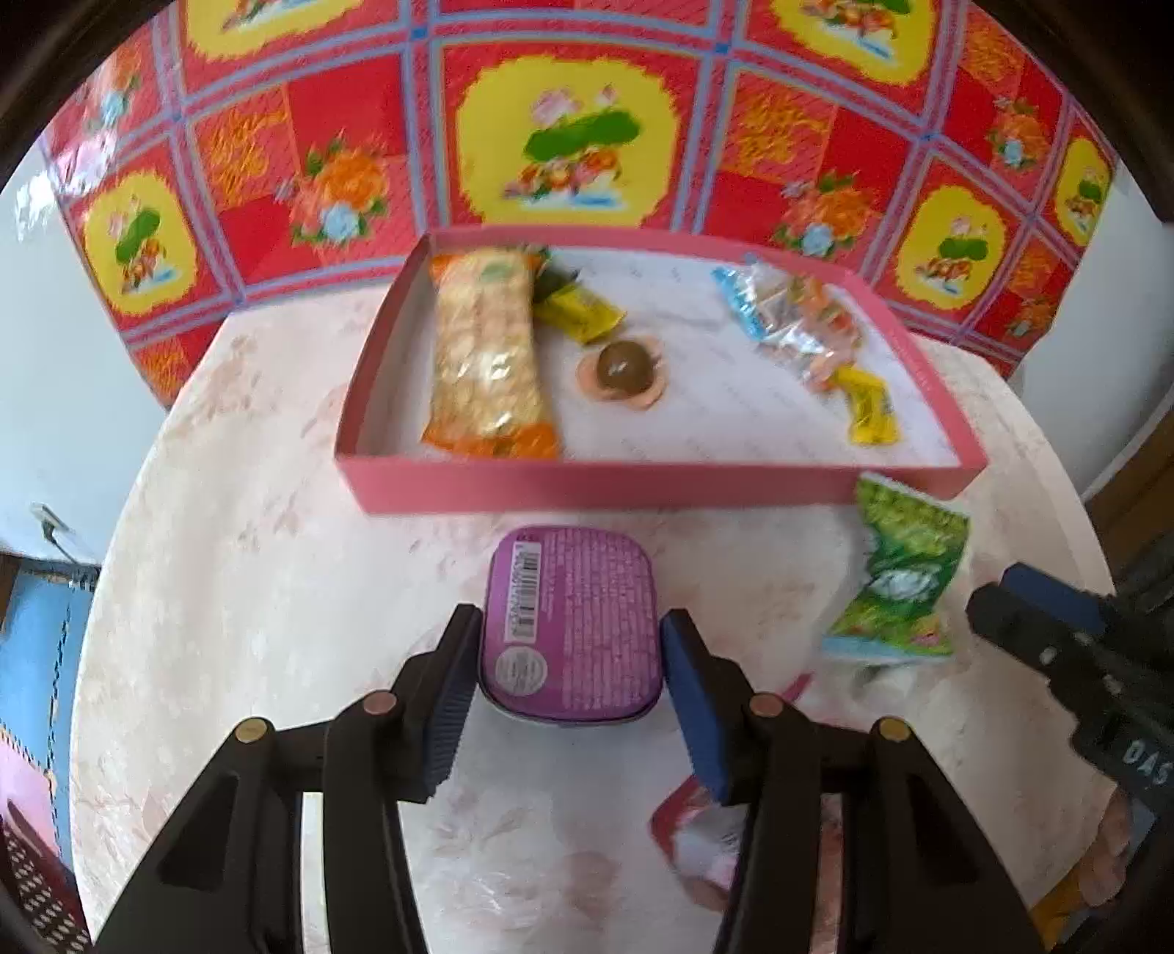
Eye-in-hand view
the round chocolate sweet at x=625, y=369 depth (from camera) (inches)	7.0
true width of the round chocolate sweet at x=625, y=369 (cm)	2.4
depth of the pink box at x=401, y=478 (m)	0.131
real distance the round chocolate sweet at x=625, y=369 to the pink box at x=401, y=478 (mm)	100
